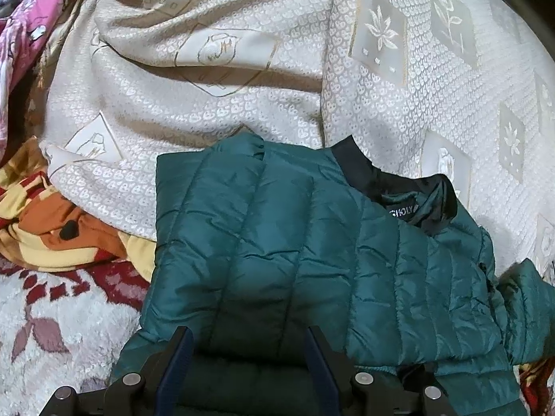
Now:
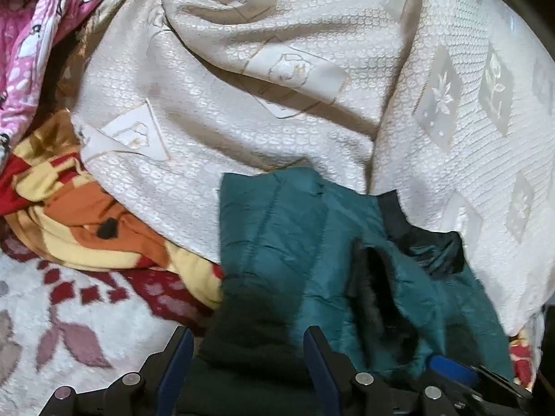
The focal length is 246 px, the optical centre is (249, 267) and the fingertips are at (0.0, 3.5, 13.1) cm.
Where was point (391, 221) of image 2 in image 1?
[351, 169]
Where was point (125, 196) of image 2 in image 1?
[78, 197]
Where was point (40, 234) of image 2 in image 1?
[17, 246]
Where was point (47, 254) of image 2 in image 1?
[24, 262]
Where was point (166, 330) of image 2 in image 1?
[115, 314]
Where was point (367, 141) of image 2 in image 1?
[312, 95]
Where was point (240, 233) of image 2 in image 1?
[167, 205]
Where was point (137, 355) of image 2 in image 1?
[88, 338]
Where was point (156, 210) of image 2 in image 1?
[104, 204]
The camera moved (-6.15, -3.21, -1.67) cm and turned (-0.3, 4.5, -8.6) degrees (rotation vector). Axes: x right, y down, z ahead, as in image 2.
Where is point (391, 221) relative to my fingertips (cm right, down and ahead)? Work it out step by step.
Same point in image 1: (351, 169)
Lens distortion: too large to triangulate
Depth ~ 24.5 cm
Right of the camera ~ 16.4 cm
Down from the camera ~ -5.3 cm
From the fingertips = (right, down, depth) - fingertips = (16.4, -5.3, 24.5) - (0.0, 3.5, 13.1) = (16.4, -8.8, 11.4) cm
Between the fingers? no
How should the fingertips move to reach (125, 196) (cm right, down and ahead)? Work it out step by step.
Same point in image 1: (78, 197)
Lens distortion: too large to triangulate
Depth ~ 20.6 cm
Right of the camera ~ -11.8 cm
Down from the camera ~ -6.8 cm
From the fingertips = (right, down, depth) - fingertips = (-11.8, -6.8, 20.6) - (0.0, 3.5, 13.1) = (-11.8, -10.3, 7.5) cm
Between the fingers? no
